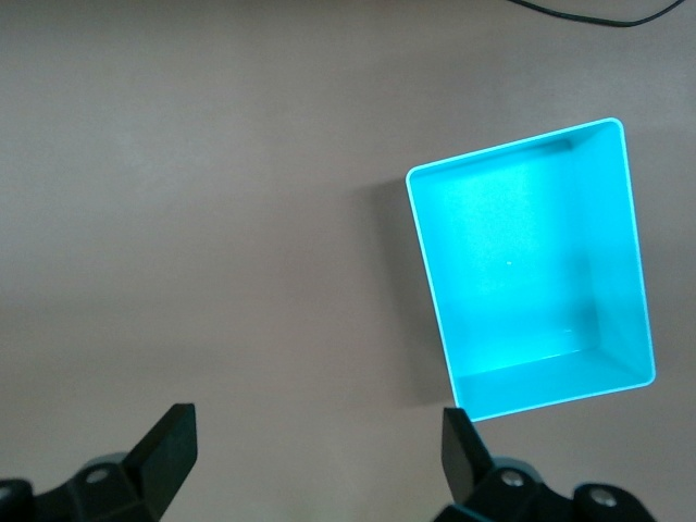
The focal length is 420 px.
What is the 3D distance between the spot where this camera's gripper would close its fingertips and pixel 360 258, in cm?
43.3

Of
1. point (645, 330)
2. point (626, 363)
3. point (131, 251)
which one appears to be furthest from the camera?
point (131, 251)

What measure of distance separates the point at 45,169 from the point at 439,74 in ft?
1.844

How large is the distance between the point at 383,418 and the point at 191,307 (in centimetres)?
32.7

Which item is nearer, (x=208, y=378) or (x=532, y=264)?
(x=532, y=264)

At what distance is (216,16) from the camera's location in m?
0.547

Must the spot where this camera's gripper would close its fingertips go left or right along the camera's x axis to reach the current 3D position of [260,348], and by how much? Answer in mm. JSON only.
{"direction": "left", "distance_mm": 122}

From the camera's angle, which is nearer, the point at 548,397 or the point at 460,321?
the point at 548,397

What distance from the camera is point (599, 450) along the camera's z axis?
62.2 cm

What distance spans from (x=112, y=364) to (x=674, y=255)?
0.825m

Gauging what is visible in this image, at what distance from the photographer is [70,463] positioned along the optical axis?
665mm

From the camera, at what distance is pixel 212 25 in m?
0.549

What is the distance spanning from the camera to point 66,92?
0.571 m

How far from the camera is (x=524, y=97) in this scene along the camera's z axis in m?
0.547

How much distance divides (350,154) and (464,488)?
1.633 ft

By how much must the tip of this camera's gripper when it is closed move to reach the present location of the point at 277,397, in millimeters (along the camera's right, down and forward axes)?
(-98, 142, 467)

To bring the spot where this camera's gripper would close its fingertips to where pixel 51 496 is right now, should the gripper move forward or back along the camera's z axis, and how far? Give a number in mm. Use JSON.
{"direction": "back", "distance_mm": 57}

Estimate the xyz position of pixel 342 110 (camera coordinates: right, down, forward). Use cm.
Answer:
(-1.2, -20.3, 56.0)

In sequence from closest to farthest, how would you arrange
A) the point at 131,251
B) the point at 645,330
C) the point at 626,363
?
1. the point at 645,330
2. the point at 626,363
3. the point at 131,251

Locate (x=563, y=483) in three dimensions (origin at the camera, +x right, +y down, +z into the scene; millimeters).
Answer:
(323, 334, 631)

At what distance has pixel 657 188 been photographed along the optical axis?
1.831ft

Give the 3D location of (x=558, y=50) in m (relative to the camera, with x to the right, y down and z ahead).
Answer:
(0.267, -0.273, 0.536)

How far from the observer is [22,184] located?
595 millimetres

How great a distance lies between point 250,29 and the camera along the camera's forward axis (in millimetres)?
548

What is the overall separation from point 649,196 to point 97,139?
2.489ft

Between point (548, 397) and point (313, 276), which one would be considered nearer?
point (548, 397)

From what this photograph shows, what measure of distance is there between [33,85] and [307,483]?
697 millimetres
